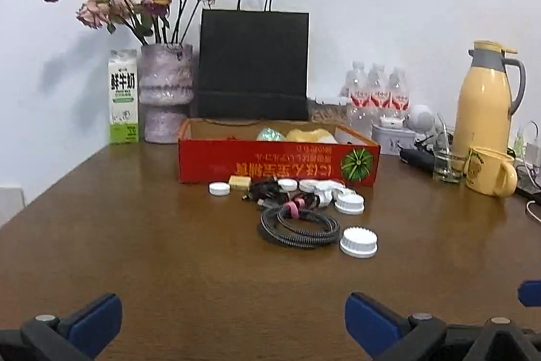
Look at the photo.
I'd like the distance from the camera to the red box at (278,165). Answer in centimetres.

Somewhere near 56.3 centimetres.

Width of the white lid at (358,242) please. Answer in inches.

1.6 inches or so.

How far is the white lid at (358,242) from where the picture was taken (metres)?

About 0.359 metres.

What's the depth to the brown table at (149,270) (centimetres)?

Somewhere near 33.3 centimetres.

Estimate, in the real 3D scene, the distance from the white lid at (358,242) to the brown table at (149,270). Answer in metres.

~0.212 metres

